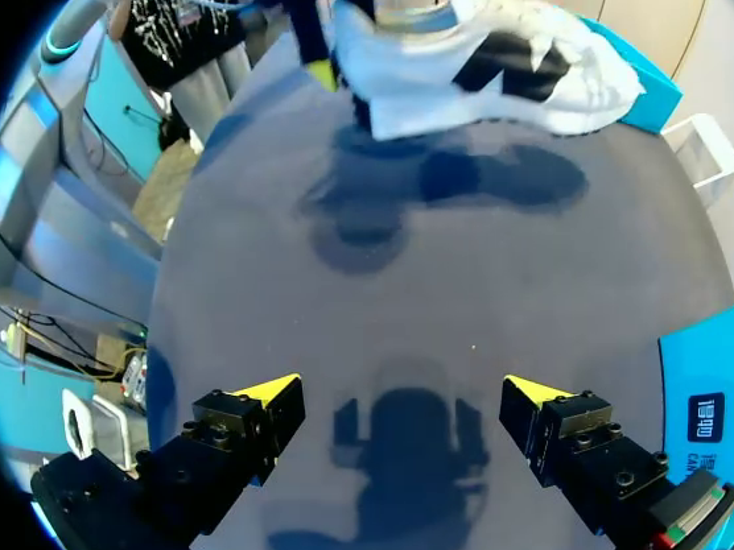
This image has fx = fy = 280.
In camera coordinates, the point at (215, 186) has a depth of thirty-six centimetres.
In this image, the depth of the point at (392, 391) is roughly twenty-two centimetres.
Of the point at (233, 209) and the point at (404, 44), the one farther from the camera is the point at (233, 209).
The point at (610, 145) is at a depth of twenty-nine centimetres.
